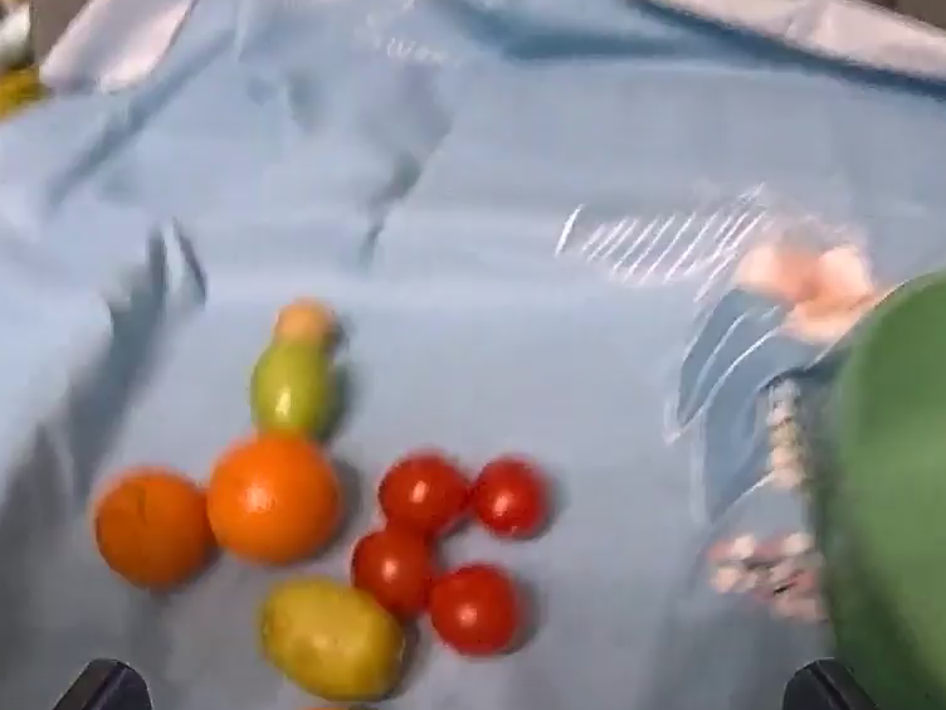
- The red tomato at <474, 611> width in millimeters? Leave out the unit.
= 27
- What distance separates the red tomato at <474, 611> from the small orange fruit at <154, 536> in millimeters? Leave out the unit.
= 109
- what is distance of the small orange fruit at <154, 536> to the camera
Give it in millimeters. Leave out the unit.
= 241
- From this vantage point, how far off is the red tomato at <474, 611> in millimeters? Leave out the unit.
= 226
